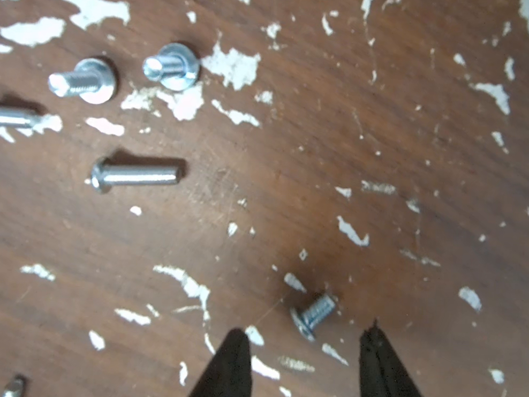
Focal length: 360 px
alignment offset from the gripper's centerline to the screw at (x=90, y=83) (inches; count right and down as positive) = [-2.2, -2.3]
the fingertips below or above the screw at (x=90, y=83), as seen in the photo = below
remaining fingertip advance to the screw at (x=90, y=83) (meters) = 0.030
